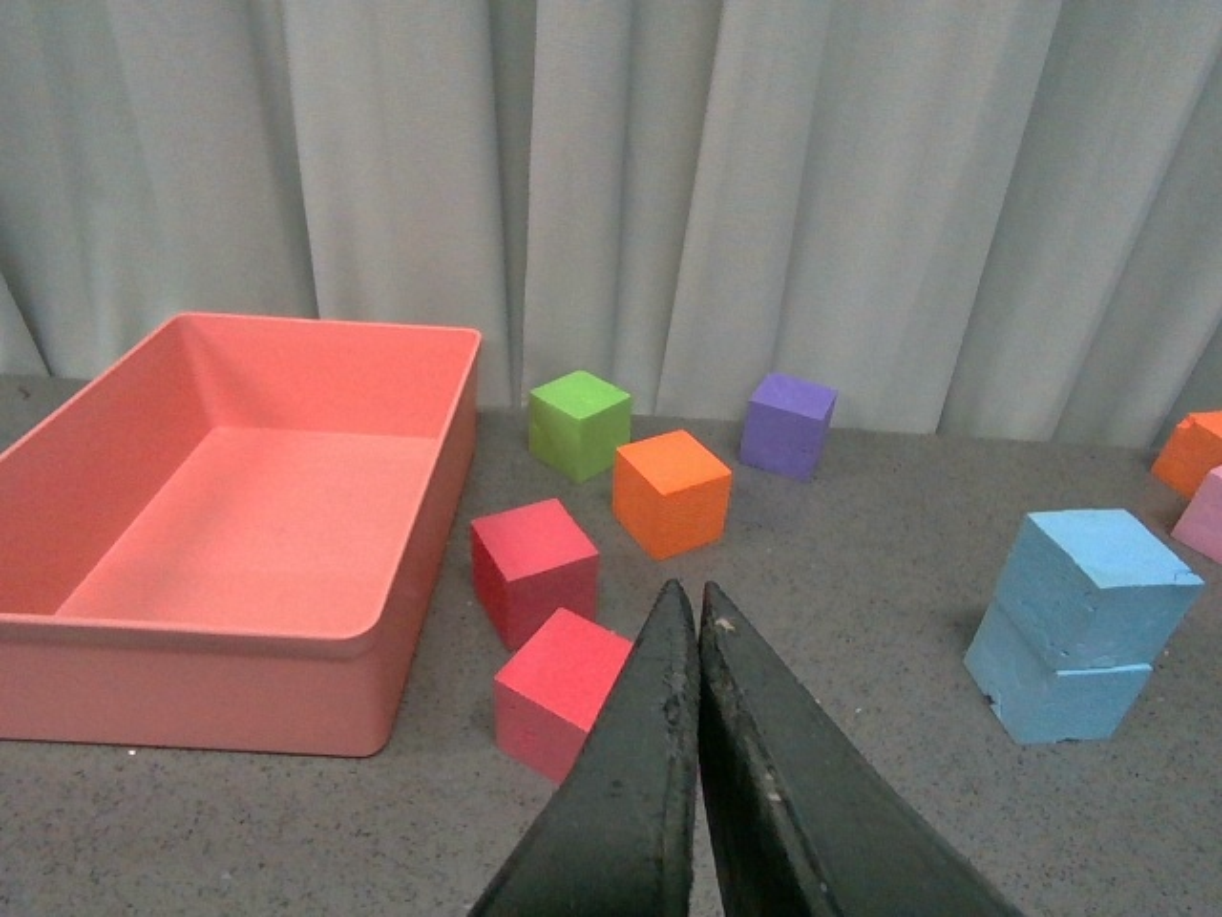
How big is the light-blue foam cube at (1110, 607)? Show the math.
Actual span ≈ 9.2 cm
Edge pixels: (1022, 526), (1158, 652)
Span in the image = √((1158 − 1022)² + (652 − 526)²) = 185 px
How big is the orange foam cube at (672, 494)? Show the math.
Actual span ≈ 8.4 cm
Edge pixels: (656, 436), (688, 548)
Span in the image = √((688 − 656)² + (548 − 436)²) = 116 px
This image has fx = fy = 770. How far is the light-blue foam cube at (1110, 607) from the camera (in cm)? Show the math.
Distance from the camera = focal length × actual span / span in the image = 770 × 9.2 / 185 = 38.3 cm
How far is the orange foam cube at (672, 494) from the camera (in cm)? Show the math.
Distance from the camera = focal length × actual span / span in the image = 770 × 8.4 / 116 = 55.8 cm
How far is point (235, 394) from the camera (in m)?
0.634
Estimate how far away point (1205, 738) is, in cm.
44.1
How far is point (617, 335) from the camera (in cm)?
68.7
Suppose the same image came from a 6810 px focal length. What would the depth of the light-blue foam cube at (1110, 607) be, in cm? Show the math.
Distance from the camera = focal length × actual span / span in the image = 6810 × 9.2 / 185 = 338.7 cm
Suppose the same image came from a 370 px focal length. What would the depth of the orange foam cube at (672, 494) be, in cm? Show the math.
Distance from the camera = focal length × actual span / span in the image = 370 × 8.4 / 116 = 26.8 cm
